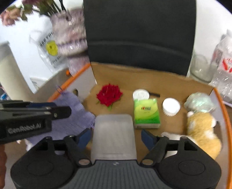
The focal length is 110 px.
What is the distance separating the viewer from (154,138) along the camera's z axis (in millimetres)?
95

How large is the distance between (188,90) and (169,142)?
188 millimetres

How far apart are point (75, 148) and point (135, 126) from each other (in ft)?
0.480

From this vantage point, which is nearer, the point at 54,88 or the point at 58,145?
the point at 58,145

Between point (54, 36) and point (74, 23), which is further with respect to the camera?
point (54, 36)

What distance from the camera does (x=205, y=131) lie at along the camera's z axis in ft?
0.415

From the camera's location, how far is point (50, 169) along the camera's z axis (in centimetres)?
4.3

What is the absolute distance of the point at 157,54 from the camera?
200 mm

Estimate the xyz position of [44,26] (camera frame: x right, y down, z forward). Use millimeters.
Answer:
(-378, -406, 353)

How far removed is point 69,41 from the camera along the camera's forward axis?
0.255m

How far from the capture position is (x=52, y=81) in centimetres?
38.1

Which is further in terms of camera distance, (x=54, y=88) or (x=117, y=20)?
(x=54, y=88)

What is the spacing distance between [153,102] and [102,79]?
0.511 ft

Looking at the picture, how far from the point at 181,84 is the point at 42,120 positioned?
25.8cm

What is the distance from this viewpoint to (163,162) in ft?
0.174

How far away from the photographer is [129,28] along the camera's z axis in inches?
7.34

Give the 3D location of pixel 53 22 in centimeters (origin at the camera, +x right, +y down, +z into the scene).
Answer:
(-18.9, -24.6, 20.8)

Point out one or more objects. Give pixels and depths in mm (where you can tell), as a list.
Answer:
- pouch (72, 116)
- translucent white case (114, 130): 162 mm
